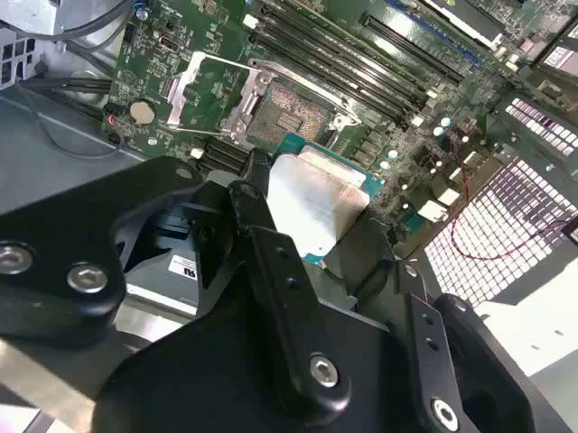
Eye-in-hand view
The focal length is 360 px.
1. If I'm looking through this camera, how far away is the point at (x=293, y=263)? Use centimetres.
8.4 cm
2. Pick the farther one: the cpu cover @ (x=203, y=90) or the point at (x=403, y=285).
the cpu cover @ (x=203, y=90)
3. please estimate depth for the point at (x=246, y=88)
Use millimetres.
282 mm
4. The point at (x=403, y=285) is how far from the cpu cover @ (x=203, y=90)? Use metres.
0.245 m
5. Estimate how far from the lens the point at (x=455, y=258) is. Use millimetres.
295 mm
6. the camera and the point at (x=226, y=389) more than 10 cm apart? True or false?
false
